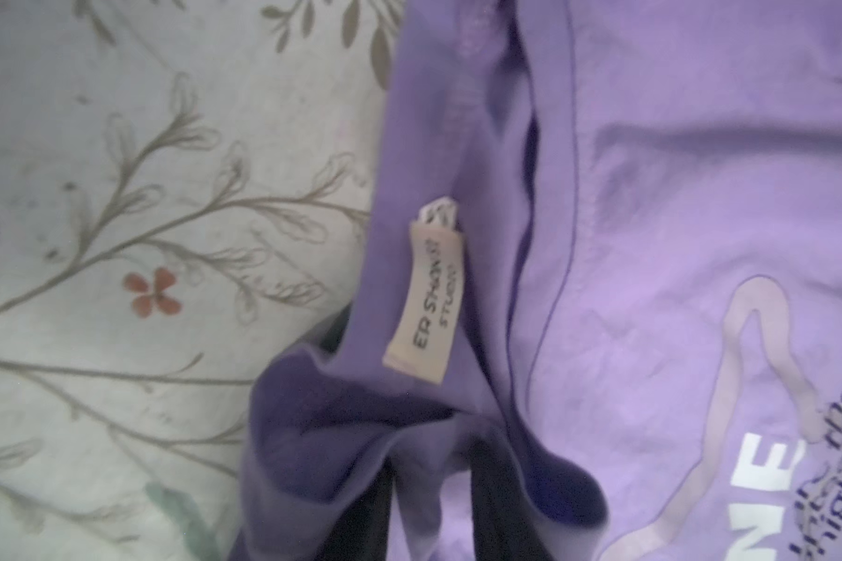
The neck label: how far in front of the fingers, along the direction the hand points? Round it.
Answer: roughly 1 cm
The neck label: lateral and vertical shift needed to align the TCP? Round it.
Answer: 0 cm to the left and 5 cm up
